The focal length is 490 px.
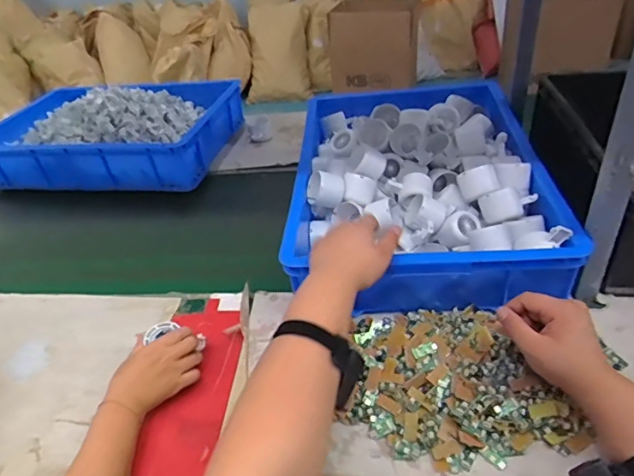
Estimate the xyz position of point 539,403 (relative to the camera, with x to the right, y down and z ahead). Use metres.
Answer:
(0.261, 0.194, 0.587)

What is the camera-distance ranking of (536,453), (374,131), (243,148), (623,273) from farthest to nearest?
1. (243,148)
2. (374,131)
3. (623,273)
4. (536,453)

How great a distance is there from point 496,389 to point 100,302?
63.5 centimetres

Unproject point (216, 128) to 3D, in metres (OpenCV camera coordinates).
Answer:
(-0.255, -0.275, 1.226)

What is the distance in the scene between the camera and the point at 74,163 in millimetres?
1126

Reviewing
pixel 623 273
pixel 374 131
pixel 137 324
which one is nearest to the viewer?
pixel 623 273

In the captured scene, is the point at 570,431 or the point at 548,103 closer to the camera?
the point at 570,431

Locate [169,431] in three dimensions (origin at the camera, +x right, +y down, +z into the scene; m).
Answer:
(-0.190, 0.249, 0.625)

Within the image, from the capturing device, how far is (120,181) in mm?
1142

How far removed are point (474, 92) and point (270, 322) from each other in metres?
0.67

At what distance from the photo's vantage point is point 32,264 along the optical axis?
39.62 inches

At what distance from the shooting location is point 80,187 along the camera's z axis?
1.18 meters

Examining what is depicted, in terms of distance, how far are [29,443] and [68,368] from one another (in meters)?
0.12

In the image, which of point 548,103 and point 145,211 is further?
point 145,211

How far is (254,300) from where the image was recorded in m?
0.82

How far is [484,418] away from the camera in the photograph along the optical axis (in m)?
0.58

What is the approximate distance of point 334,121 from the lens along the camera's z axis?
1.15 m

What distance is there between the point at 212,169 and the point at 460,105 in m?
0.60

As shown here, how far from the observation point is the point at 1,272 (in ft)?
3.23

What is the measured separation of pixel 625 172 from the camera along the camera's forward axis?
0.59 meters

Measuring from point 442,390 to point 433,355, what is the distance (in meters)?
0.05

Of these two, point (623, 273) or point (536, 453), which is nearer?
point (536, 453)

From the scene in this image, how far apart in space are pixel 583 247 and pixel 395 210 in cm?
29.5
